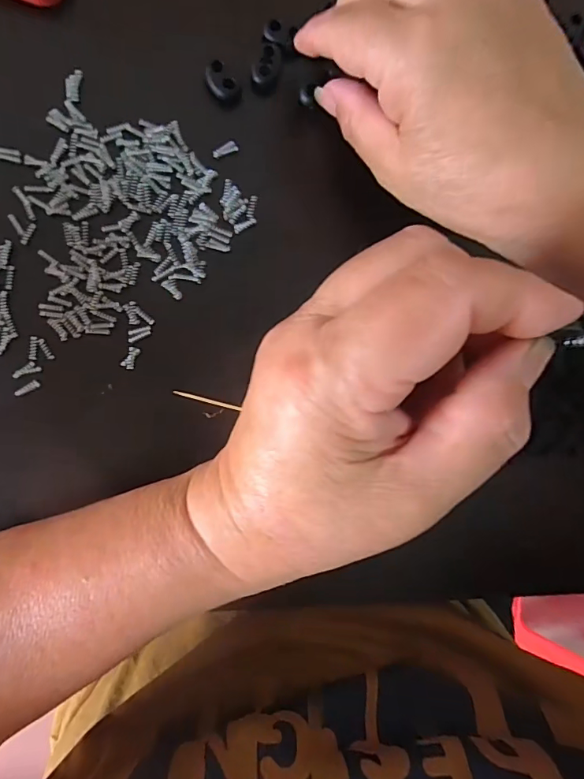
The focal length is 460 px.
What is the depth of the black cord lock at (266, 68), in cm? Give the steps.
Edge pixels: (271, 43), (261, 93)
Actual span ≈ 2.6 cm
Span in pixels = sqrt((271 - 261)^2 + (93 - 43)^2) = 51 px
Depth = focal length * actual span / span in pixels = 460 * 2.6 / 51 = 23.5 cm
